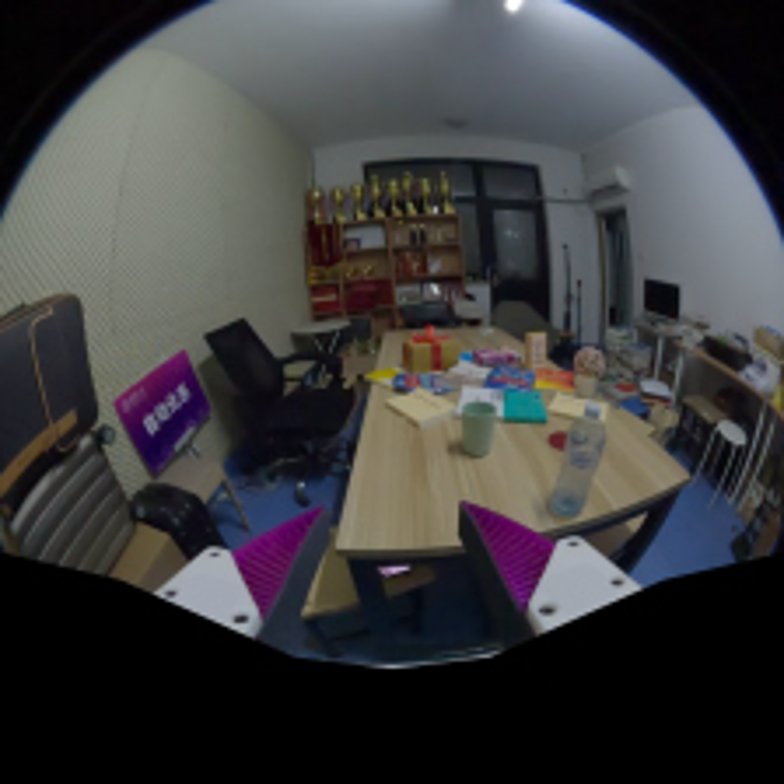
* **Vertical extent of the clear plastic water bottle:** 18.5 cm.
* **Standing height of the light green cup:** 10.7 cm.
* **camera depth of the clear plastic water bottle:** 41.4 cm.
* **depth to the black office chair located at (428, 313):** 264.1 cm.
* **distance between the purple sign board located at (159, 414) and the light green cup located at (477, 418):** 142.2 cm.
